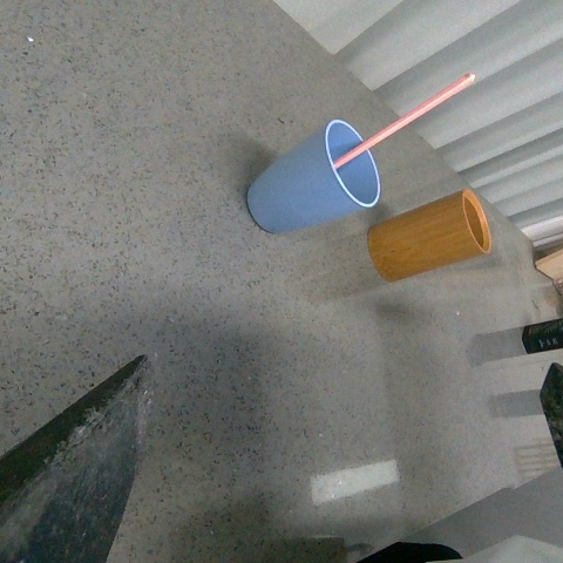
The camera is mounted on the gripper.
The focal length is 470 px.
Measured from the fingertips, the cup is 29 centimetres away.
